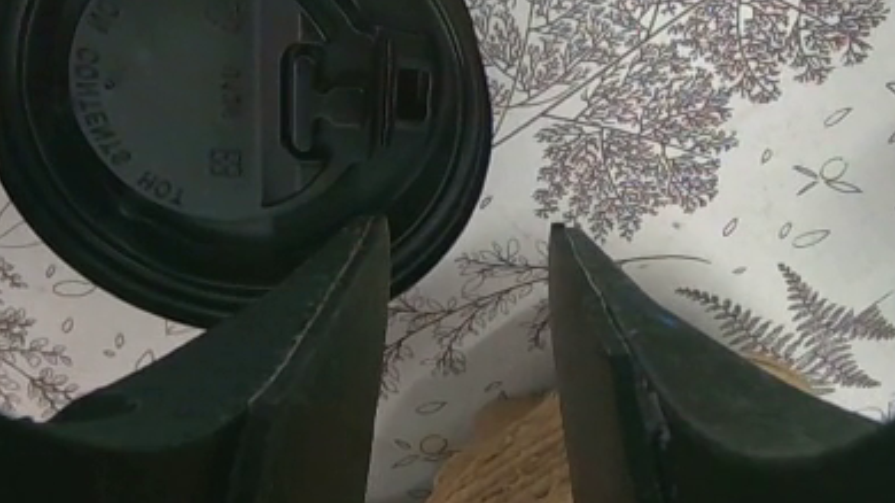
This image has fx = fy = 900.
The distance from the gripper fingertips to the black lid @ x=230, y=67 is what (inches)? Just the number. 2.3
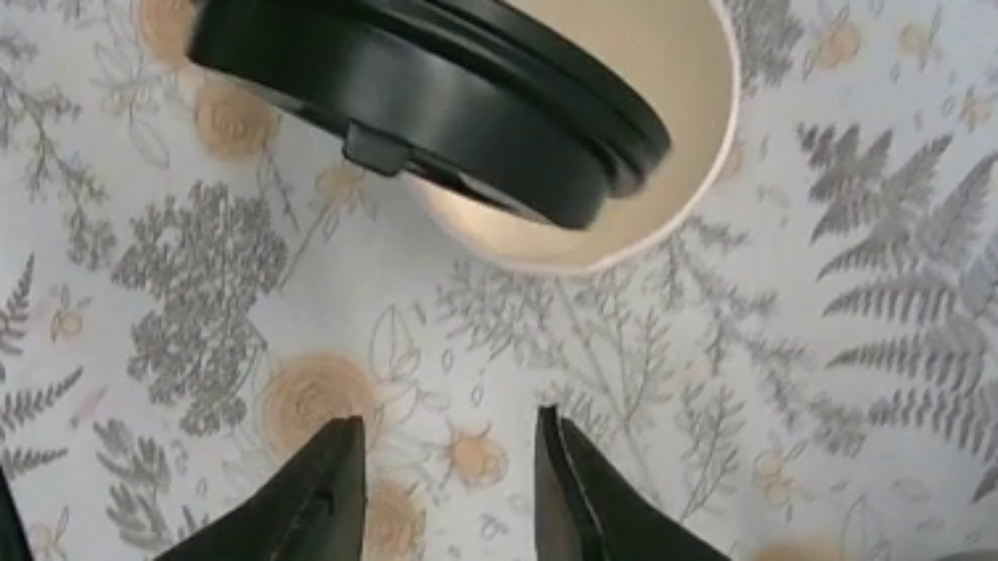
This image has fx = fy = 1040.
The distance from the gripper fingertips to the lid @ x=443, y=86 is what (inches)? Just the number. 2.0
